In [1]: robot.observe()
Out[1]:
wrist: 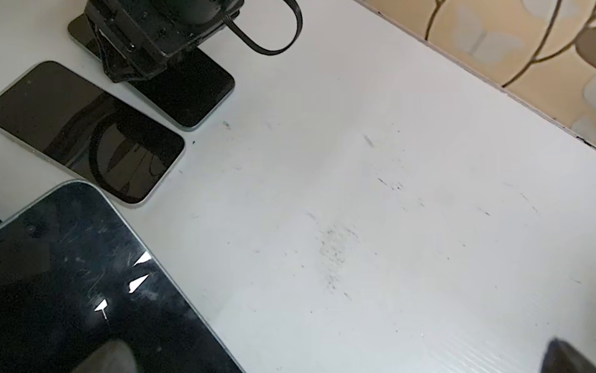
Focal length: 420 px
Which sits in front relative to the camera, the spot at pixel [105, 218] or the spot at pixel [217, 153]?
spot at pixel [105, 218]
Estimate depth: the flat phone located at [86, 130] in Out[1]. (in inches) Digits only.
14.4
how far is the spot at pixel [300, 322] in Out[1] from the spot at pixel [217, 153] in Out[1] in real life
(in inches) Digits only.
6.1
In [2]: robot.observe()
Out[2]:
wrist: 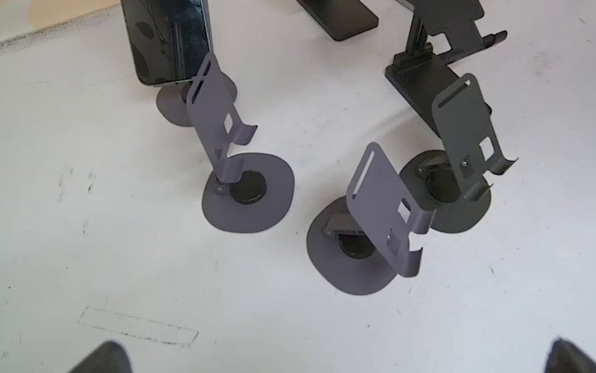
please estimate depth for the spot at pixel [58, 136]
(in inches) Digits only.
17.7
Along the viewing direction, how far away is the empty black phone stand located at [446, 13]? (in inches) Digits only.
14.6
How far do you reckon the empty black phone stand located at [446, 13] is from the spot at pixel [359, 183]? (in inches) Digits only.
7.9
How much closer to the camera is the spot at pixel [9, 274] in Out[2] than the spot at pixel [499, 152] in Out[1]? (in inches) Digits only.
3.0
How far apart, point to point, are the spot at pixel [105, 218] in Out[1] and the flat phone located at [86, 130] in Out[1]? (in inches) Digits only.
7.9
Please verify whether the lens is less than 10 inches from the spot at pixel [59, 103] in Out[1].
no
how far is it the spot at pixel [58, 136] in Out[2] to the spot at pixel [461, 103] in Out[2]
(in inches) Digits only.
15.5
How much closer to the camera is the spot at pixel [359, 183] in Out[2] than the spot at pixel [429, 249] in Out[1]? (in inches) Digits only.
4.1
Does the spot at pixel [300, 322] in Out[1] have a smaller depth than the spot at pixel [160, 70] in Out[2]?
yes
